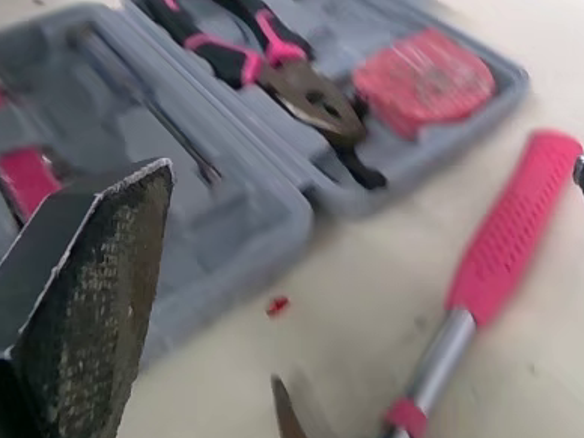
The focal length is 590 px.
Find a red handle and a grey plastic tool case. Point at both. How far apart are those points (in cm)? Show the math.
Red handle: pixel (500, 250), depth: about 20.7 cm
Grey plastic tool case: pixel (235, 232), depth: about 21.6 cm
Difference in the image plane: about 9.5 cm
Depth difference = 21.6 - 20.7 = 0.9 cm
Distance = sqrt(difference in the image plane^2 + depth difference^2) = sqrt(9.5^2 + 0.9^2) = 9.5 cm
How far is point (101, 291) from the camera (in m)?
0.07
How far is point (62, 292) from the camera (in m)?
0.06
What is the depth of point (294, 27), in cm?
30.1
